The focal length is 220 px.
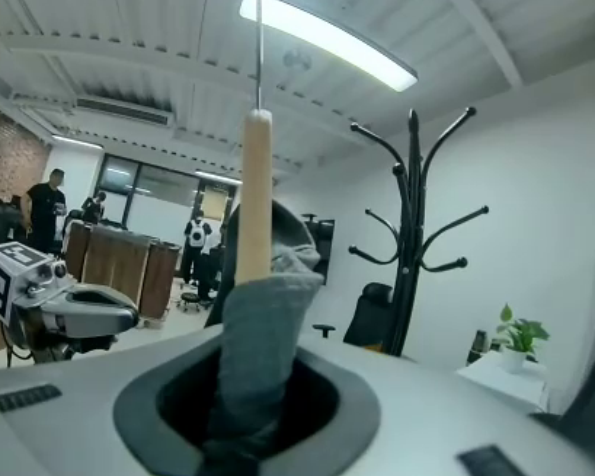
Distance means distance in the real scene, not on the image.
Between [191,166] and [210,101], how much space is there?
7.479ft

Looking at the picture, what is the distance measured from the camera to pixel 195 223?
4.25 m

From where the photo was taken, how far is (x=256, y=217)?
8.8 centimetres

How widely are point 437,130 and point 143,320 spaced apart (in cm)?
359.6

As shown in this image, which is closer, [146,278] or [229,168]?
[146,278]

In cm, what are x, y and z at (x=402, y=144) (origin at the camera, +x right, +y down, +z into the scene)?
(111.0, -92.4, 209.6)

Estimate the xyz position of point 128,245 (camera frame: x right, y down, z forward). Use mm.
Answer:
(-1803, 120, 1924)

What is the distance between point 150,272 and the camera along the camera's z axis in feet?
6.74

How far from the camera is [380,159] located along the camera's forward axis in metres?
2.35

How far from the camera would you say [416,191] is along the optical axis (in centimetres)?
47.9

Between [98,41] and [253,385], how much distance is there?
278.5cm

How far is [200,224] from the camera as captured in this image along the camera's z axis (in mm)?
4240

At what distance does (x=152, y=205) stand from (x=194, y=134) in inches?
77.90

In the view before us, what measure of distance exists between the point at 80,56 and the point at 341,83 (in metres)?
2.62

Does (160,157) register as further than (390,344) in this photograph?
Yes

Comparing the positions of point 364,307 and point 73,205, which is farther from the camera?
point 73,205

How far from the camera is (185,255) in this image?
4366mm

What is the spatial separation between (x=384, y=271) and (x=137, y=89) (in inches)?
139.24

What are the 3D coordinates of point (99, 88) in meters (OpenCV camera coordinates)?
(-2.569, -1.996, 1.746)

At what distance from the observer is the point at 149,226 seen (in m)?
3.99

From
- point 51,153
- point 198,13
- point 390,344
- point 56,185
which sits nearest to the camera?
point 390,344

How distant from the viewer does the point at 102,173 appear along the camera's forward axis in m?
3.36

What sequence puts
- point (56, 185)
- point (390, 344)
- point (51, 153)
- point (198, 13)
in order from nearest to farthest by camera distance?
1. point (390, 344)
2. point (198, 13)
3. point (56, 185)
4. point (51, 153)
